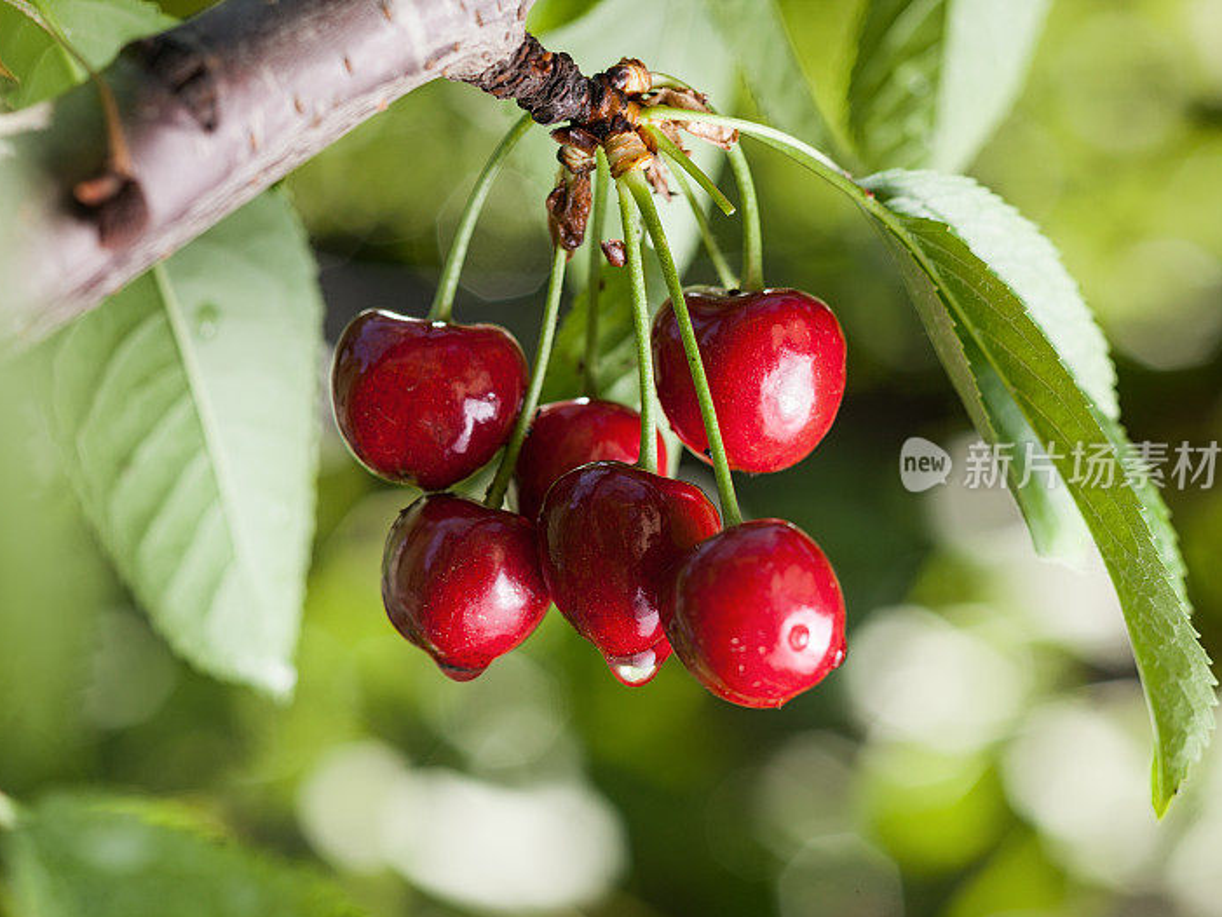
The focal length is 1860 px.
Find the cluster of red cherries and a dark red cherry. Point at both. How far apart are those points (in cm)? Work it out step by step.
Cluster of red cherries: pixel (604, 499), depth ≈ 21.2 cm
Dark red cherry: pixel (619, 556), depth ≈ 21.1 cm
Gap in the image plane ≈ 0.7 cm
Depth gap = 21.2 − 21.1 = 0.1 cm
Distance = √(gap in the image plane² + depth gap²) = √(0.7² + 0.1²) = 0.7 cm
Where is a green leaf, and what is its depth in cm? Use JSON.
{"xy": [1062, 417], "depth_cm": 21.1}
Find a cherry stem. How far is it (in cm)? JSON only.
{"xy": [689, 346], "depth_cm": 21.7}
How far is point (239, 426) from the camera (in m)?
0.26
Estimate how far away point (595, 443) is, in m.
0.24
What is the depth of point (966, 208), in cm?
23.3
